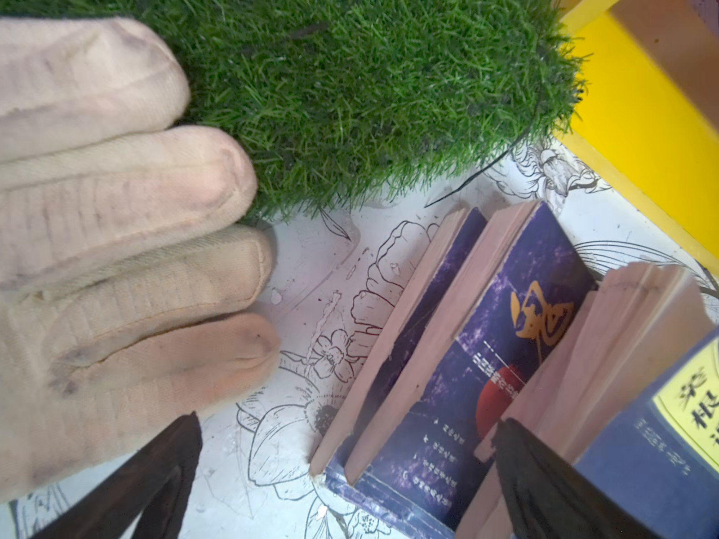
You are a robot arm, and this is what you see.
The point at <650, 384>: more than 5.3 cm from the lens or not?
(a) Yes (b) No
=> a
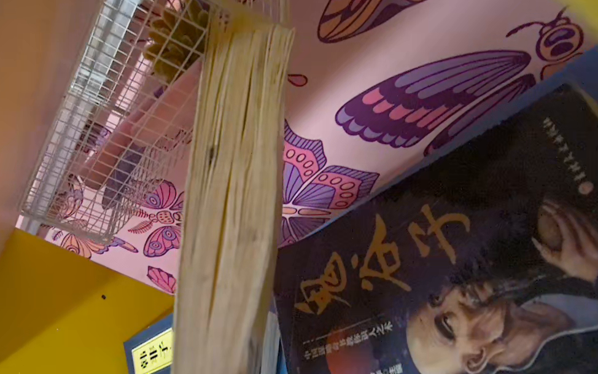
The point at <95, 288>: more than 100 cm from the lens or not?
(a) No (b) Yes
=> a
